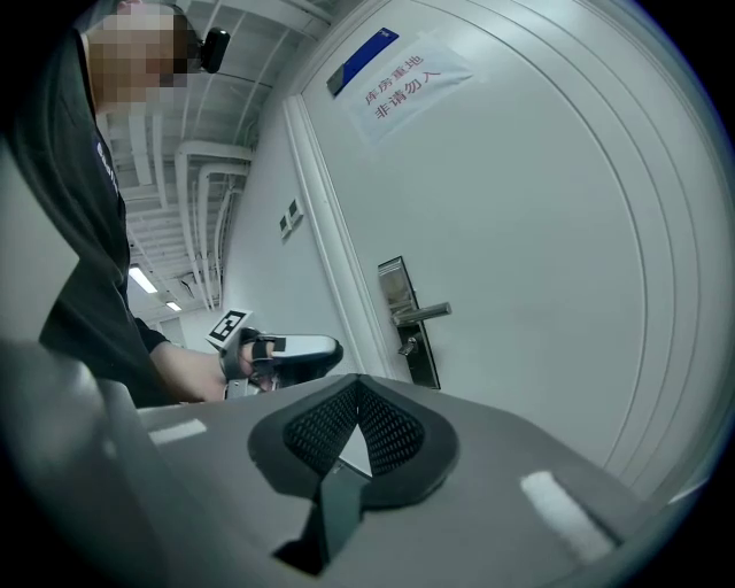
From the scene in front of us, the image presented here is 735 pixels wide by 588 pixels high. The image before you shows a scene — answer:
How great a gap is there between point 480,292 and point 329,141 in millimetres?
609

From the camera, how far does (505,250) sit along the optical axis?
24.8cm

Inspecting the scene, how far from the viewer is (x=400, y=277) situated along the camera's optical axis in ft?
1.277

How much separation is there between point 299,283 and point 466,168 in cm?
67.2

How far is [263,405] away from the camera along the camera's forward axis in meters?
0.063

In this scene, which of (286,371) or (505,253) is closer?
(286,371)

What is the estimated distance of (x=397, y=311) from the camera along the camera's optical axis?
40.8cm

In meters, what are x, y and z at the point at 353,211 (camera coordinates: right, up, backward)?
(-0.037, 0.216, -0.450)

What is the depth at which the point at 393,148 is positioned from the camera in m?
0.332

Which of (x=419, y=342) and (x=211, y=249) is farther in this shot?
(x=211, y=249)

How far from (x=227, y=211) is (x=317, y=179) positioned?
1.672 m

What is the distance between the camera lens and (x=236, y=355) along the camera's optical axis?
0.542 feet

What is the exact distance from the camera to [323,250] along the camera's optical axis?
0.522 m

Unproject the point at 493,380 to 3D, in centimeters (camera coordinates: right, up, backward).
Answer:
(26.5, -18.9, -29.3)

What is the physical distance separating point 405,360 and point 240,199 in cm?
169.2

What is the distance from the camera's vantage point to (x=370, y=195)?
1.322 ft

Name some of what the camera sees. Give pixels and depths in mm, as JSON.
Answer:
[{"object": "plate", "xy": [396, 285], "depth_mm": 398}]

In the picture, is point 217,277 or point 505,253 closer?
point 505,253
